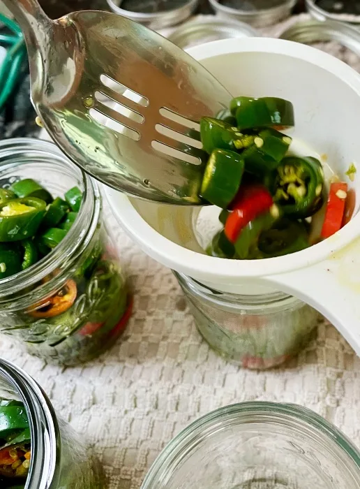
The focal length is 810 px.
<question>What would you say the width of the sliced jalapeno located at (x=299, y=186) is in mm? Digits only.</question>
<answer>27</answer>
<question>How far does the jar rim located at (x=237, y=298) extend at its longest in mm? Digits only.</question>
<answer>67</answer>
<question>Would you say the red pepper slice located at (x=246, y=209) is wider than 30 millimetres? Reply YES or NO.</question>
<answer>NO.</answer>
<question>What's the distance to the red pepper slice located at (x=246, y=209) from the camera position in mm? Digits only.</question>
<answer>426</answer>
<question>how long is the red pepper slice located at (x=246, y=209)
Use mm. Digits only.</question>
<answer>33</answer>
<question>Tell me the actual length of the metal jar lid located at (x=209, y=31). Use mm. Digits only.</question>
<answer>69</answer>
<question>Of the metal jar lid located at (x=209, y=31) and the sliced jalapeno located at (x=299, y=186), which has the smaller depth?</question>
<answer>sliced jalapeno</answer>
<question>Compute the depth of the glass mason jar located at (x=250, y=324) in camera coordinates. Use mm. Digits only.</question>
<answer>457</answer>
